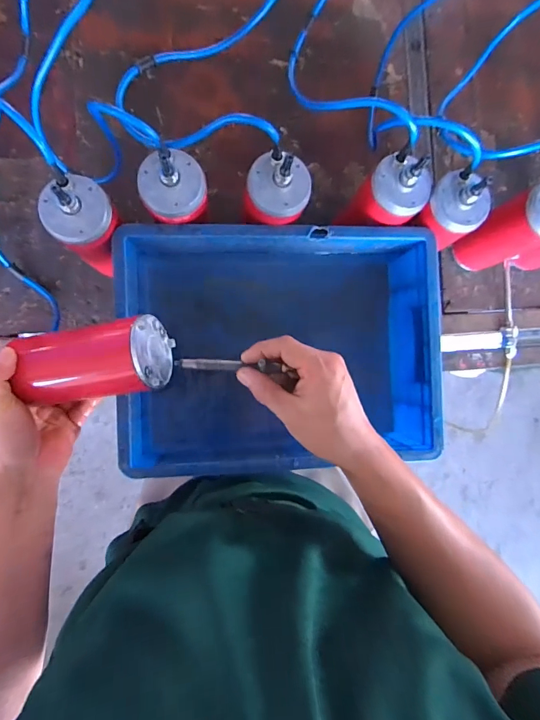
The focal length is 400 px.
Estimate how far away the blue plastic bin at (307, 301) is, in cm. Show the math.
Edge pixels: (116, 315), (441, 315)
Real size ≈ 45.1 cm
Apparent size = 441 − 116 = 325 px
Distance = focal length × real size ÷ apparent size = 400 × 45.1 ÷ 325 = 55.5 cm
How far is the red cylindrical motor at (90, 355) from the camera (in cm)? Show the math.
Edge pixels: (10, 378), (172, 352)
Real size ≈ 17.5 cm
Apparent size = √((172 − 10)² + (378 − 352)²) = 164 px
Distance = focal length × real size ÷ apparent size = 400 × 17.5 ÷ 164 = 42.7 cm
